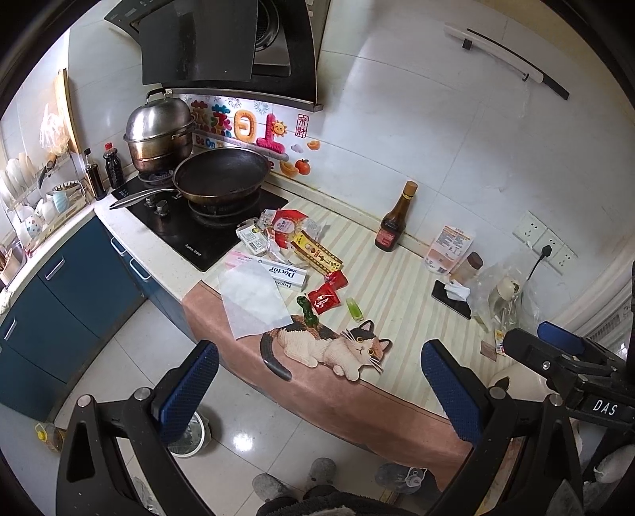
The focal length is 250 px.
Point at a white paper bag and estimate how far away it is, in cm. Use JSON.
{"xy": [254, 304], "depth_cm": 56.7}
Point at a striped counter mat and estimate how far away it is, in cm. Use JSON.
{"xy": [401, 278], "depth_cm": 70.5}
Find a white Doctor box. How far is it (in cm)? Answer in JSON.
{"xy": [284, 274], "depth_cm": 59.8}
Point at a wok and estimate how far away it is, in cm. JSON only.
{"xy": [222, 174], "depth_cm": 74.2}
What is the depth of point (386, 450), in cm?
51.9
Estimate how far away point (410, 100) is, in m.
0.484
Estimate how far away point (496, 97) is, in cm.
35.4
